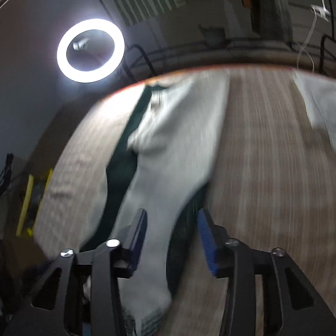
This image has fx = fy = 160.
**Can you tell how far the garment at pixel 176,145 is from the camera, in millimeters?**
Roughly 282 millimeters.

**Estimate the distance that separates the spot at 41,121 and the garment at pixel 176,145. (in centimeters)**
Roughly 269.9 centimeters.

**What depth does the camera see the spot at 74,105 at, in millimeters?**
Roughly 1887 millimeters.

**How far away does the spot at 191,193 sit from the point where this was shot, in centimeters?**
Roughly 22.2 centimeters.

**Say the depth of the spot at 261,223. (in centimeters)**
Roughly 16.5 centimeters.

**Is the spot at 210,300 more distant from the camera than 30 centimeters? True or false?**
False.

